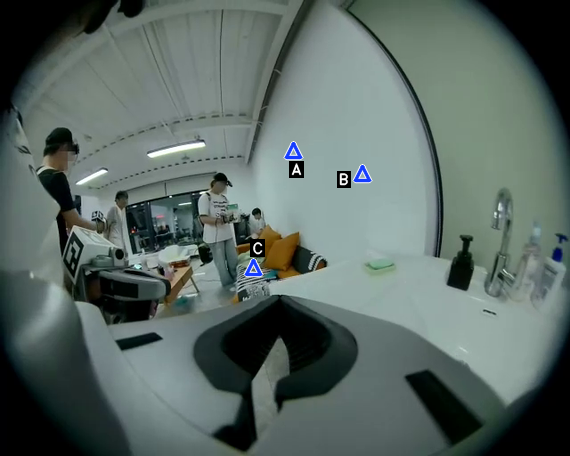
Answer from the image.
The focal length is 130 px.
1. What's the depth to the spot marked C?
Roughly 159 cm
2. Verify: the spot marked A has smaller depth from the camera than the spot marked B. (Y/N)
N
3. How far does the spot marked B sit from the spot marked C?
Roughly 146 cm
